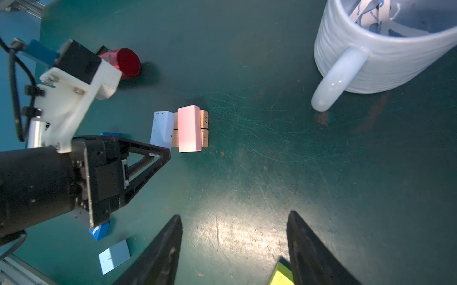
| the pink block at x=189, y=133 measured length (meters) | 0.060 |
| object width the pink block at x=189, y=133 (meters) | 0.032 |
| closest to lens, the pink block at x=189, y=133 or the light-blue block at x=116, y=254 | pink block |
